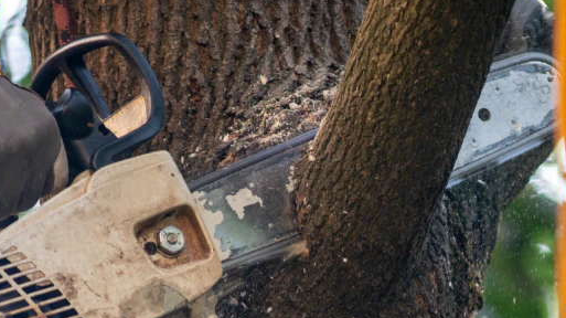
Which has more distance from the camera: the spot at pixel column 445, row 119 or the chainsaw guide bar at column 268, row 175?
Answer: The chainsaw guide bar at column 268, row 175.
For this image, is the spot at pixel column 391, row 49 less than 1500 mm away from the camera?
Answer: Yep.
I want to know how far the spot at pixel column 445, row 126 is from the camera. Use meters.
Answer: 0.892 m.
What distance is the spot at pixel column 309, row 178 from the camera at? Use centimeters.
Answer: 97.1 cm.
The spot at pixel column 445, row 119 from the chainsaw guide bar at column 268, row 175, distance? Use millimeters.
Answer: 183 mm.
